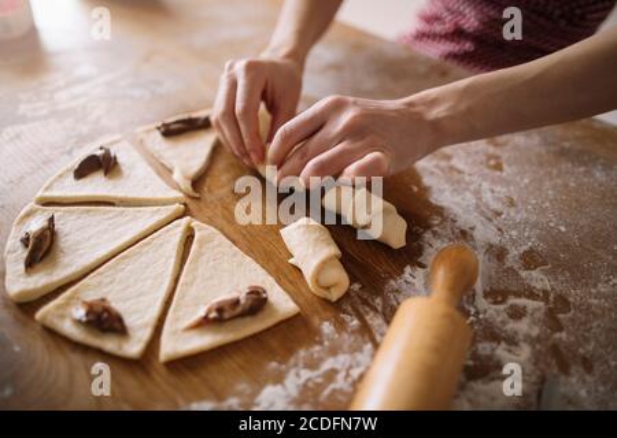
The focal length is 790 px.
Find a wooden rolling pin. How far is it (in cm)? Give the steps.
Pixel: (424, 342)
Endpoints: (391, 408), (469, 249)
Span in the image = sqrt((469 - 391)^2 + (408 - 249)^2) = 177 px
Physical span ≈ 11.5 cm
Distance from the camera = focal length * physical span / span in the image = 790 * 11.5 / 177 = 51.3 cm
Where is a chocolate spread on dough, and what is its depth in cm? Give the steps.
Pixel: (232, 307)
Endpoints: (187, 326), (266, 293)
Span in the image = sqrt((266 - 187)^2 + (326 - 293)^2) = 86 px
Physical span ≈ 6.1 cm
Distance from the camera = focal length * physical span / span in the image = 790 * 6.1 / 86 = 56.0 cm
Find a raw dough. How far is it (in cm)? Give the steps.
Pixel: (77, 242)
Endpoints: (7, 271), (183, 205)
Span in the image = sqrt((183 - 7)^2 + (271 - 205)^2) = 188 px
Physical span ≈ 14.5 cm
Distance from the camera = focal length * physical span / span in the image = 790 * 14.5 / 188 = 60.9 cm
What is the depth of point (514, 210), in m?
0.668
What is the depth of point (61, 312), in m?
0.563
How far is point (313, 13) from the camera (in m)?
0.777
